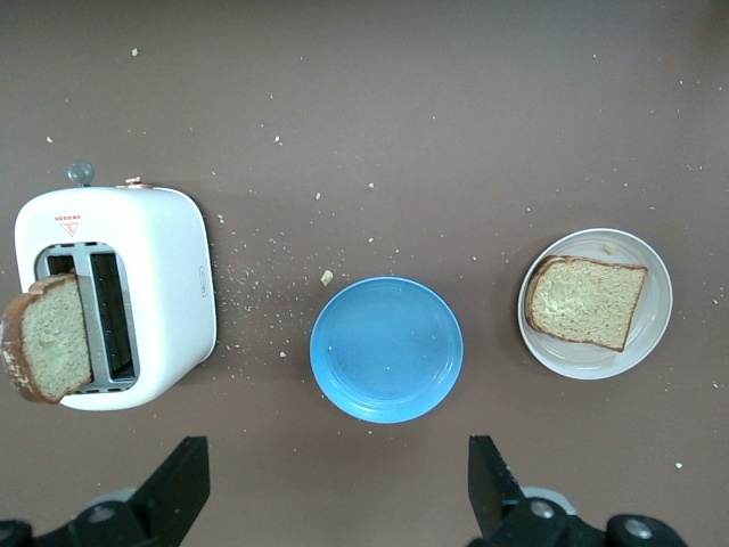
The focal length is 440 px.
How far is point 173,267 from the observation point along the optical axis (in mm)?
462

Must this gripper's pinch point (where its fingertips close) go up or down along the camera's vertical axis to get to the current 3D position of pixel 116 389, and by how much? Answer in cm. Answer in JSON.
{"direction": "down", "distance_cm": 4.8}

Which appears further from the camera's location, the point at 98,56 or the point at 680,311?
the point at 680,311

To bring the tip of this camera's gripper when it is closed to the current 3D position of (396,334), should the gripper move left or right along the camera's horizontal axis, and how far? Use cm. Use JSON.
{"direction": "right", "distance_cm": 4.8}

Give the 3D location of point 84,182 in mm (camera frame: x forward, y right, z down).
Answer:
(430, -279, -94)

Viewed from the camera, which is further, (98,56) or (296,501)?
(296,501)

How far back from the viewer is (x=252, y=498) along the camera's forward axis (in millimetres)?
631

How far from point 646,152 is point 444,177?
25.4cm

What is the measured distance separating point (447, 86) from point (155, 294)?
40.9cm

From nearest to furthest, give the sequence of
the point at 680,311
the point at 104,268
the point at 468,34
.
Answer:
the point at 104,268 < the point at 468,34 < the point at 680,311

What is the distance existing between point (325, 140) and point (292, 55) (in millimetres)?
108

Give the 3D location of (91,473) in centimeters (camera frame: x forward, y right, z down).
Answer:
(62.6, -39.6, 27.9)

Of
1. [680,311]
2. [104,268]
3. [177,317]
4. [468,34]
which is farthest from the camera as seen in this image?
[680,311]

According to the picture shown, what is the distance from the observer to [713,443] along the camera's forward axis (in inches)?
23.95

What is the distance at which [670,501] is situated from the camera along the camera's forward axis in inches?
24.53

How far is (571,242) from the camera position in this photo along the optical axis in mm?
559

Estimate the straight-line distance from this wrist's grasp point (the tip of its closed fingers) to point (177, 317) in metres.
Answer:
0.356

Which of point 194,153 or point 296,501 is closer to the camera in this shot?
point 194,153

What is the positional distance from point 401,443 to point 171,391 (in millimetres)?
327

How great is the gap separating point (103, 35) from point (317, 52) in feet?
0.859

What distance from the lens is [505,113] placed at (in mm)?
543

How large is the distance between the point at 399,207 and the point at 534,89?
219 mm

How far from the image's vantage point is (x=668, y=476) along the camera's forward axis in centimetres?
61.7

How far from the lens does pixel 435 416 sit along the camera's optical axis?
0.607 m

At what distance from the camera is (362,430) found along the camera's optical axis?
24.08 inches

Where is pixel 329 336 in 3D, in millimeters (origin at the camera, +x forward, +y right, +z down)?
(580, -51, 76)

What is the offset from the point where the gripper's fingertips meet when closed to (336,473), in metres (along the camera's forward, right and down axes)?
(0.458, -0.035, 0.214)
